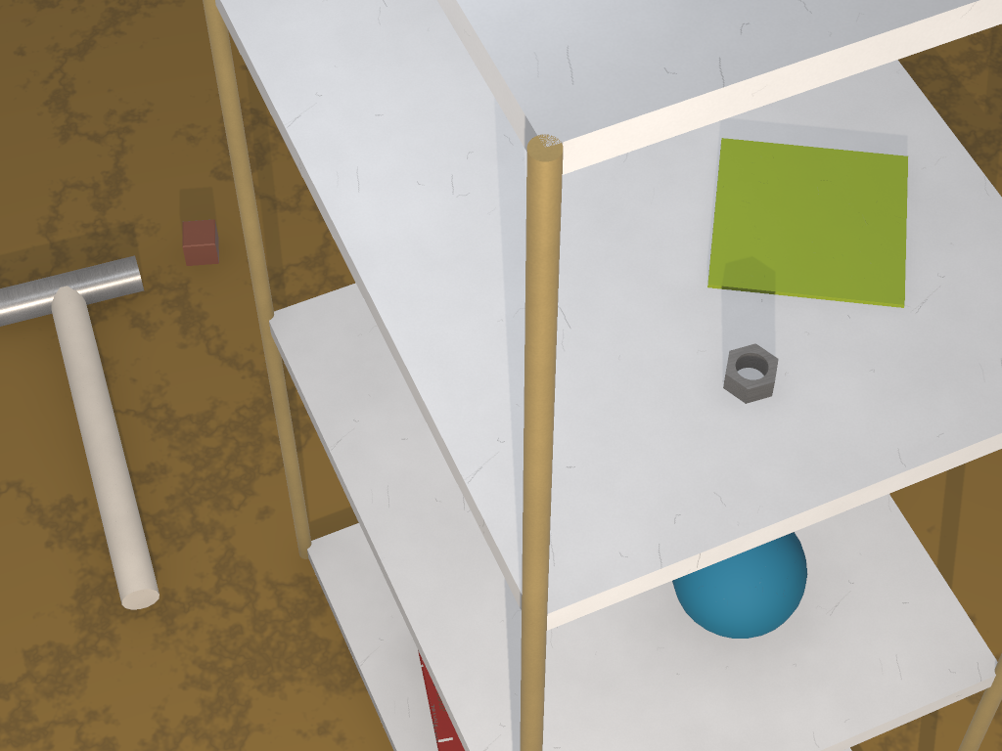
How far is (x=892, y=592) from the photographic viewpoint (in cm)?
102.3

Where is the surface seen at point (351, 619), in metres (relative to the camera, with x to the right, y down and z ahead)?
(-0.097, 0.159, 1.305)

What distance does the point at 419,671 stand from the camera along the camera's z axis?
128.4 cm

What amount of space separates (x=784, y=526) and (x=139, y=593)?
2.153 ft

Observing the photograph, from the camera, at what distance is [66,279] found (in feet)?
4.746

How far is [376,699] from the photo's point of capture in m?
1.273

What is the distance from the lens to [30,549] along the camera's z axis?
1.351m

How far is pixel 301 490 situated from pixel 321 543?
2.82 inches

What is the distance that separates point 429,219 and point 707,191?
0.385ft

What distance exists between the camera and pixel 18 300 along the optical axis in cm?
143.8

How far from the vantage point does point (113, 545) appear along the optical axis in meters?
1.327

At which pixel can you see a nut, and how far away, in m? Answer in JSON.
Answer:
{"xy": [753, 361], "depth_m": 0.784}

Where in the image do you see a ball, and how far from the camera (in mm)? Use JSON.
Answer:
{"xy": [747, 590], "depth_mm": 960}

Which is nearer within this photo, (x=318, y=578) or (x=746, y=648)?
(x=746, y=648)

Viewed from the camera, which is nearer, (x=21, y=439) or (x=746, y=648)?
(x=746, y=648)

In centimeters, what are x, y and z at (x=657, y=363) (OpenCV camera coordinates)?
(6.1, -0.5, 78.9)

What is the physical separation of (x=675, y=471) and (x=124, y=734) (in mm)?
627

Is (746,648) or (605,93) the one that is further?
(746,648)

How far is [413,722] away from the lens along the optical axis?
126.4cm
